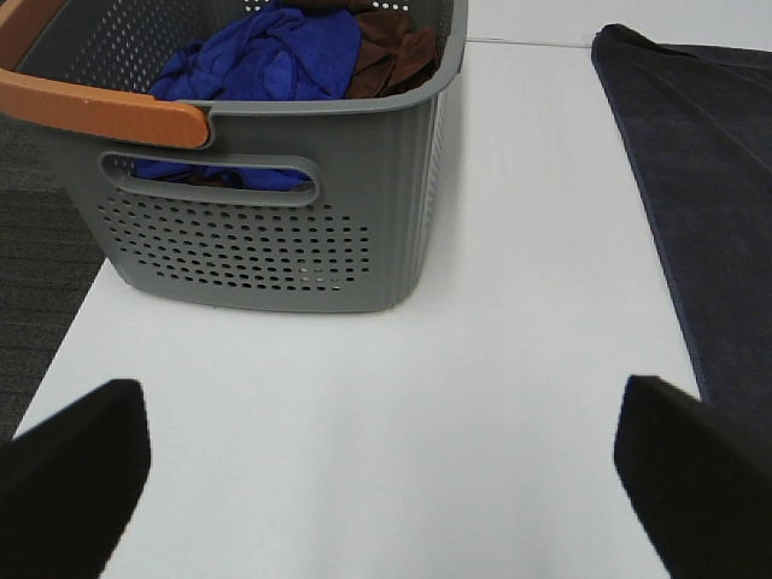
I need the offset from my fingertips to the orange handle near (103, 115) along my own left/right, up/down and forward/back axes. I need it in inches. No need to be exact. Say it as you would aloud.

five inches left / one inch up / eight inches forward

Give the depth of the basket near (272, 181) relative to the camera. I need it in inches. No need to be exact. Say it as you would aloud.

seventeen inches

Side offset from my fingertips to the basket near (272, 181) in inches? No need to be exact. Say it as you would aloud.

three inches left

